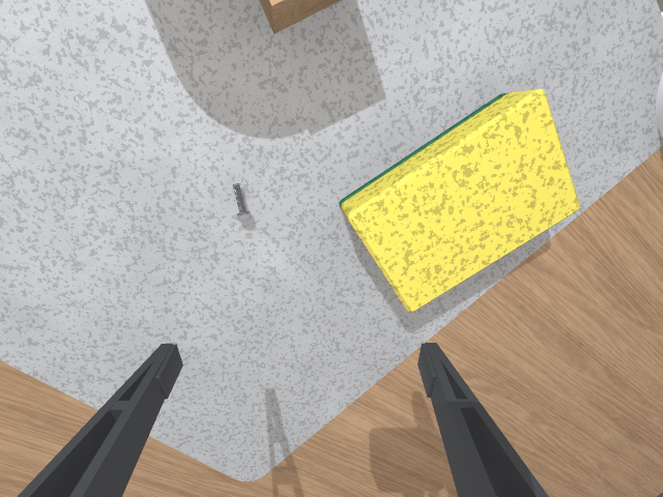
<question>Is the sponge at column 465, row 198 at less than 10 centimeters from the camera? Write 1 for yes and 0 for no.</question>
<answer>0</answer>
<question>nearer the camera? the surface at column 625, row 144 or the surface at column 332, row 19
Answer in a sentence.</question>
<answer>In the comparison between the surface at column 625, row 144 and the surface at column 332, row 19, the closer to the camera is the surface at column 332, row 19.</answer>
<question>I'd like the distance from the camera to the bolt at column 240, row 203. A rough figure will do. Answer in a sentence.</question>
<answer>Seen from the camera, the bolt at column 240, row 203 lies at a depth of 18 centimeters.</answer>
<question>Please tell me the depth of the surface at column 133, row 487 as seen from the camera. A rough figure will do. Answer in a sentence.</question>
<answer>The range from the camera to the surface at column 133, row 487 is 25 centimeters.</answer>
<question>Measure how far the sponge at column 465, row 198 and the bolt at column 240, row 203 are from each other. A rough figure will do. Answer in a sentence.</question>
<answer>The direct distance between the sponge at column 465, row 198 and the bolt at column 240, row 203 works out to 12 centimeters.</answer>
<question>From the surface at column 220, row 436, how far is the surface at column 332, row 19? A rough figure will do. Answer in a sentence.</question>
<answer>The surface at column 220, row 436 and the surface at column 332, row 19 are 28 centimeters apart.</answer>
